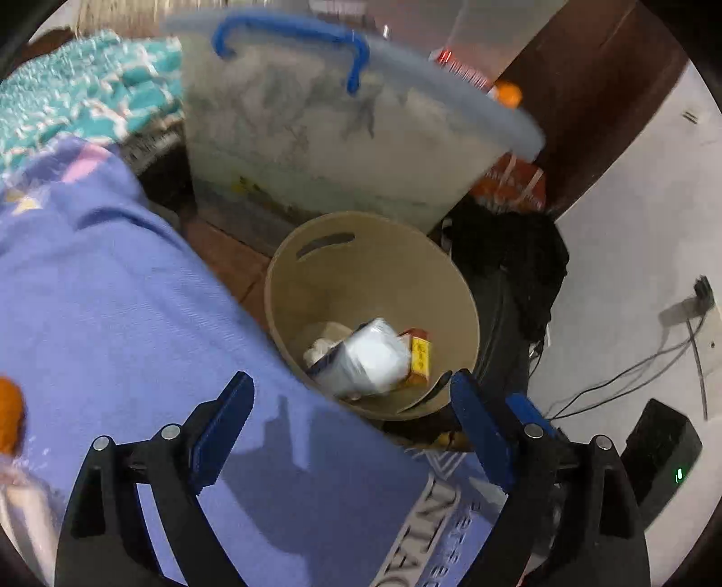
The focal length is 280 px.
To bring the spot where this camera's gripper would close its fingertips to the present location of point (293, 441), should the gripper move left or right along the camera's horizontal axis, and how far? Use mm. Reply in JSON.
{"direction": "left", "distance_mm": 36}

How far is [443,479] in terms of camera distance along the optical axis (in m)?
0.169

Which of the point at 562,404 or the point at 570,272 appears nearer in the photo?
the point at 562,404

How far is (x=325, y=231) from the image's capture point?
28.6cm

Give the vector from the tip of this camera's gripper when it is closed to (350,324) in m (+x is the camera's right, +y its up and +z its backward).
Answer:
(-0.004, 0.005, -0.268)

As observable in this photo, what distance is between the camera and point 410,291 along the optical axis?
1.132ft

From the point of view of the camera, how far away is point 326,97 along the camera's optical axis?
20.4 cm

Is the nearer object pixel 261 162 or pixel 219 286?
pixel 219 286

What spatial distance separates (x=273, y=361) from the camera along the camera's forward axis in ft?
0.559

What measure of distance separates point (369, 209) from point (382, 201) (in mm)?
21

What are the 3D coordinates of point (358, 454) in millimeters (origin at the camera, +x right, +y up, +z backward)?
(3, -95, -157)

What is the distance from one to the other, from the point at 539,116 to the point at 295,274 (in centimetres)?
101.5

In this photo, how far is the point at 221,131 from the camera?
10.71 inches

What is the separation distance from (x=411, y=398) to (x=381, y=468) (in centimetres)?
11.7

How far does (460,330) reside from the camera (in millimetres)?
289

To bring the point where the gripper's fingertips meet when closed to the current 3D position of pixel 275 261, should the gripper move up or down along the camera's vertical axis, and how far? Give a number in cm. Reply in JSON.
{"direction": "up", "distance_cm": 7.1}

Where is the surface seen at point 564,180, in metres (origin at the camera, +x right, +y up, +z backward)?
(0.778, 0.455, -0.726)

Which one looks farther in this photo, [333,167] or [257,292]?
[257,292]

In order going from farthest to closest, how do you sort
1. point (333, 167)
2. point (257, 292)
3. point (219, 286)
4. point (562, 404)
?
1. point (562, 404)
2. point (257, 292)
3. point (333, 167)
4. point (219, 286)

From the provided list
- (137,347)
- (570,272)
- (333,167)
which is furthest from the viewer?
(570,272)

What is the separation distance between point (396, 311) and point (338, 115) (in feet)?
0.820

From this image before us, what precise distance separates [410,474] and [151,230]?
276 mm

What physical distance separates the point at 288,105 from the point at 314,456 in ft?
0.995

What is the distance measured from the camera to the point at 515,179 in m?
0.782

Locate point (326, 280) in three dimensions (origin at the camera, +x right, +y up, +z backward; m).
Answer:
(-0.033, 0.029, -0.343)

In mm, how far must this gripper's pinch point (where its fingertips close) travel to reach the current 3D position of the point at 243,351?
78

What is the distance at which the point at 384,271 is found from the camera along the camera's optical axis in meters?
0.347
